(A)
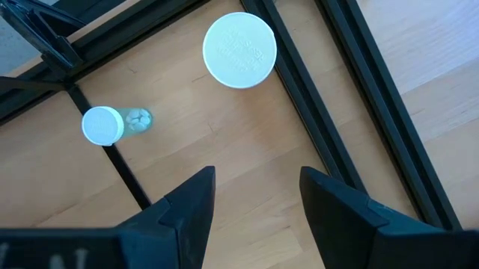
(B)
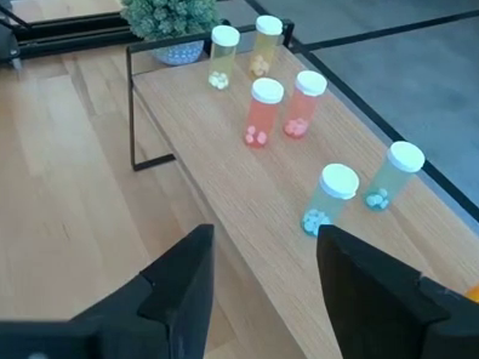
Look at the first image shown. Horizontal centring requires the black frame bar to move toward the left.
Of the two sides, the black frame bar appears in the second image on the left.
